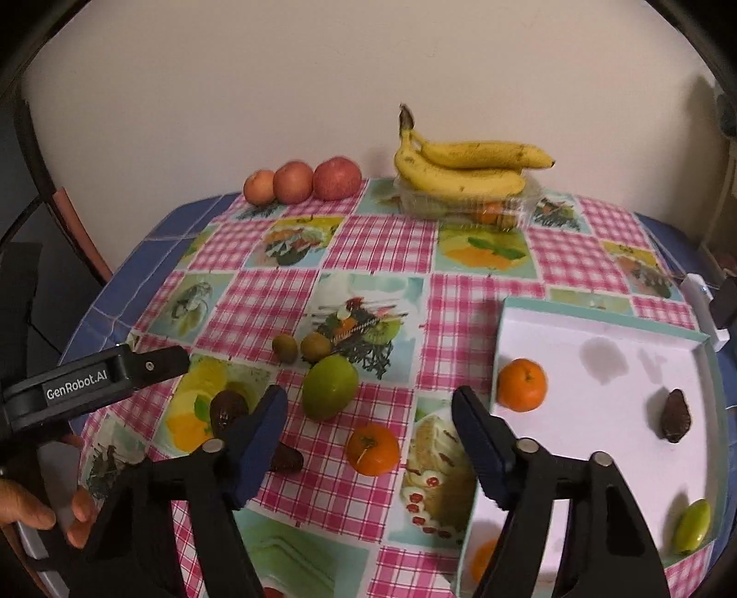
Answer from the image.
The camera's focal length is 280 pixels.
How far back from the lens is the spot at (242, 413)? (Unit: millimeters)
Estimated at 205 mm.
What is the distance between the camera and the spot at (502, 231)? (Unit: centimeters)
It's 31.9 cm away.
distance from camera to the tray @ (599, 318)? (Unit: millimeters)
The depth is 196 mm.
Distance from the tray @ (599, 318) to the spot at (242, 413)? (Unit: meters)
Somewhere around 0.326 m.
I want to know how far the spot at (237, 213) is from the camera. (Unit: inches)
18.7 in or so.
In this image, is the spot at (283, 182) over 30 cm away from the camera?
Yes.
